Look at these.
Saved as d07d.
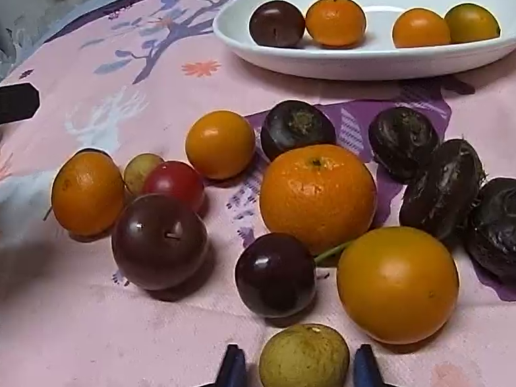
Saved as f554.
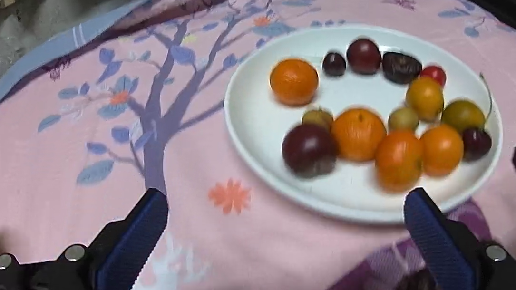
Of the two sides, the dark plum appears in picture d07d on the left.
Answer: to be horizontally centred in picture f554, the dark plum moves left.
